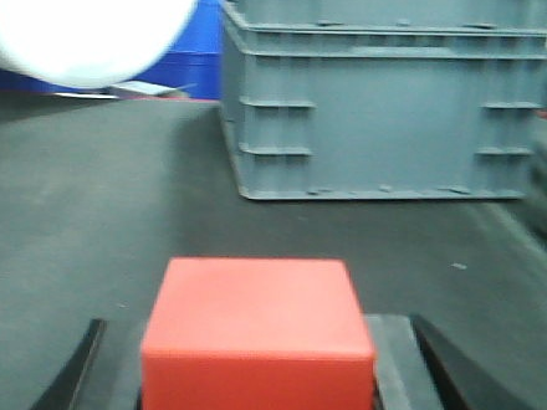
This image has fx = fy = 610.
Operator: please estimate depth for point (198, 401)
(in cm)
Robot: 8.9 centimeters
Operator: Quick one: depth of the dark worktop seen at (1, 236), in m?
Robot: 0.702 meters
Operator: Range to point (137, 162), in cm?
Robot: 95.6 centimeters
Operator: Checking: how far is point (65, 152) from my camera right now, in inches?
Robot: 38.7 inches
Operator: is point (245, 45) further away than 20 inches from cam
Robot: yes
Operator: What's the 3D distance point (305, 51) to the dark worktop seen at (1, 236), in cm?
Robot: 41.9 centimeters
